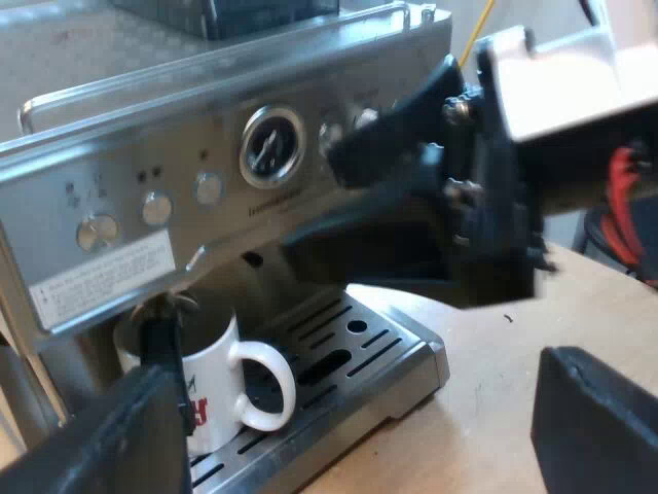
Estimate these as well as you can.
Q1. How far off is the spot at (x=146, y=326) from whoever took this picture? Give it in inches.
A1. 13.7 inches

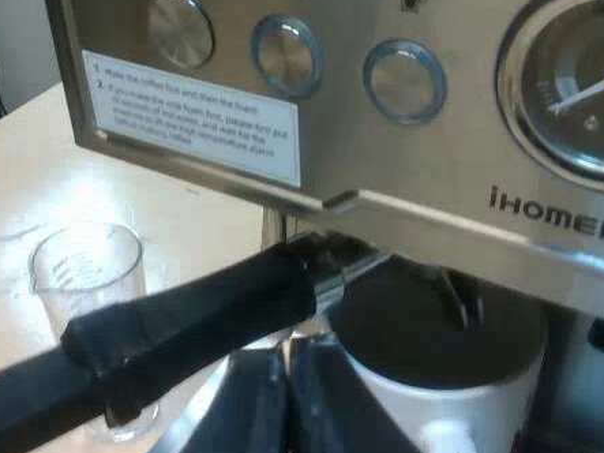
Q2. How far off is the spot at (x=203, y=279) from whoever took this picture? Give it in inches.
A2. 9.8 inches

